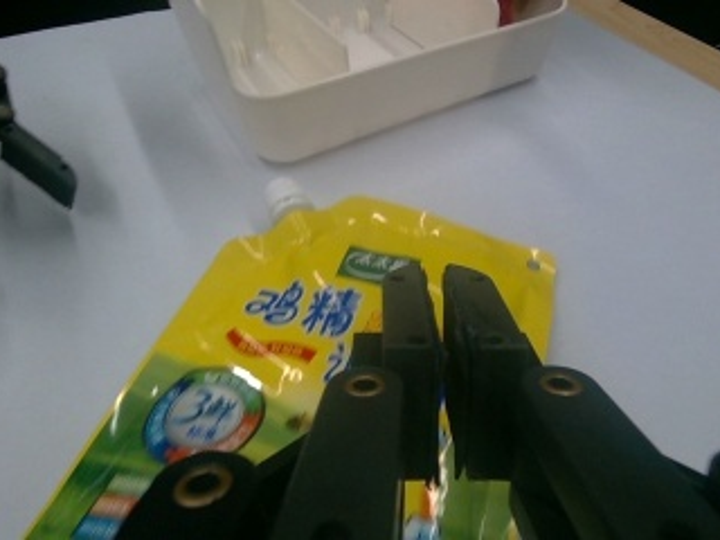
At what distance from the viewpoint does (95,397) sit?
19.9 centimetres

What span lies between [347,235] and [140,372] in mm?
100

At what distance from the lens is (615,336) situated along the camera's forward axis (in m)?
0.20

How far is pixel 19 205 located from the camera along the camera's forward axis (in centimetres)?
27.1

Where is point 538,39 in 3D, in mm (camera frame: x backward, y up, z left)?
(-301, 146, -113)

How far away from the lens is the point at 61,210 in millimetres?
268

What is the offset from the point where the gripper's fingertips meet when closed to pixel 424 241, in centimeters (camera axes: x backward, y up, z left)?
(-10.8, 1.9, -1.3)

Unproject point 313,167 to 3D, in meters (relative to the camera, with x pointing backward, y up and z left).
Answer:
(-0.284, 0.059, 0.026)

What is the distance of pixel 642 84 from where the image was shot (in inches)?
13.26

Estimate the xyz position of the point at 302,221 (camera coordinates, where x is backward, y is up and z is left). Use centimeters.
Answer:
(-22.7, 2.2, 2.6)

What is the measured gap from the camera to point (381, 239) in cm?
21.9

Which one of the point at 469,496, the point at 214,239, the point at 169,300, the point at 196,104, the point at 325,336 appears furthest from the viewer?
the point at 196,104

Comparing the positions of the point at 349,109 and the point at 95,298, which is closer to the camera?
the point at 95,298

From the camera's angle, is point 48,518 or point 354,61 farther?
point 354,61

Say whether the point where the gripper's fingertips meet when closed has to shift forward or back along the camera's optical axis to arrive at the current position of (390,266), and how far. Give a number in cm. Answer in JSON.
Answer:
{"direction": "forward", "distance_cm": 9.7}

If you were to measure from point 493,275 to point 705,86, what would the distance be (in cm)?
26.2

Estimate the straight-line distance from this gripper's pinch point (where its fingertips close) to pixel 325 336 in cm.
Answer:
8.8

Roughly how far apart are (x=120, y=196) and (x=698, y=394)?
293 millimetres

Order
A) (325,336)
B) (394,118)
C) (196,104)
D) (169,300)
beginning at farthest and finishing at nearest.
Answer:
(196,104)
(394,118)
(169,300)
(325,336)

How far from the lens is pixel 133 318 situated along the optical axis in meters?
0.22

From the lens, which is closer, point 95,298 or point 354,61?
point 95,298

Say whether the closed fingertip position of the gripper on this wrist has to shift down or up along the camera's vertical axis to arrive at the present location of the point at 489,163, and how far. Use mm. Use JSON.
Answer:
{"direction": "up", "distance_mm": 69}

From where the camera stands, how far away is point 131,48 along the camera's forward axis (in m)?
0.38

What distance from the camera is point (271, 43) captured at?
0.35m

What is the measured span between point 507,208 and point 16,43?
38.1 cm

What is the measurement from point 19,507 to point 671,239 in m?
0.30

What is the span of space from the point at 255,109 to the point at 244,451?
167 millimetres
